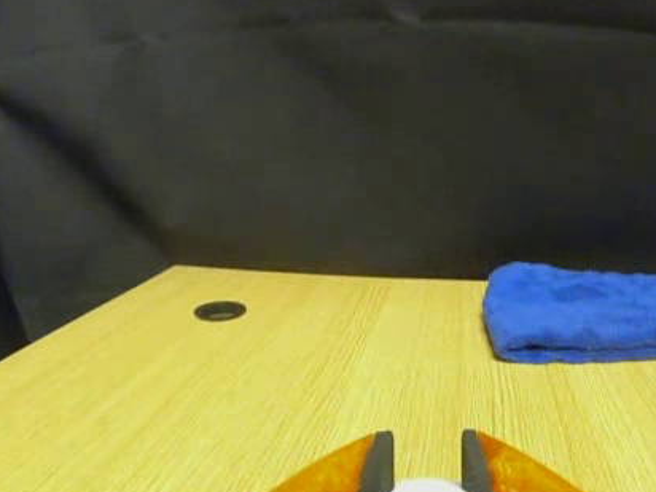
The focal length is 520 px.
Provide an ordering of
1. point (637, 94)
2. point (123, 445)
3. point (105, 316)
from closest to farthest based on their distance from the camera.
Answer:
point (123, 445)
point (637, 94)
point (105, 316)

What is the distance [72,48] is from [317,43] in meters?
0.339

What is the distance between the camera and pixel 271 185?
0.603m

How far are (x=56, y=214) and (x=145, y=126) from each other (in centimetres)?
19.8

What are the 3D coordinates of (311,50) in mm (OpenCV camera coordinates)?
(-25, -244, 525)

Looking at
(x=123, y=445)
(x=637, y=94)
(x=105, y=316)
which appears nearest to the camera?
(x=123, y=445)

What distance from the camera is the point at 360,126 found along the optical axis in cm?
54.7

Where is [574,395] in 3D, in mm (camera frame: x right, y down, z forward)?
(179, 130, 334)

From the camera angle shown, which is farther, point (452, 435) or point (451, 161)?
point (451, 161)

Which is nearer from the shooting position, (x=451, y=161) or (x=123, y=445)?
(x=123, y=445)

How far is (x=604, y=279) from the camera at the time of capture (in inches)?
18.66

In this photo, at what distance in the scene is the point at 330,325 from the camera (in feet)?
1.659

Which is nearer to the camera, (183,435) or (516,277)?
(183,435)

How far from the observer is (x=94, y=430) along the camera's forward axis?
31.5 centimetres

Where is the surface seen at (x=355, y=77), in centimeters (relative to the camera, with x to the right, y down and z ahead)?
(2.5, -20.7, 52.5)

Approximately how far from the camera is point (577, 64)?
45.4 cm

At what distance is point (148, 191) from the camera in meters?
0.641

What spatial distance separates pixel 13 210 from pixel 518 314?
674 mm

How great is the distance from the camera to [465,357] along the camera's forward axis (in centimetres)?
41.9

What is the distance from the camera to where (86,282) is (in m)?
0.693

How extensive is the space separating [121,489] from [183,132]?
472mm

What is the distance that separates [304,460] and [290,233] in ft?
1.226

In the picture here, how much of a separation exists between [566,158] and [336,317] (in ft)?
1.032
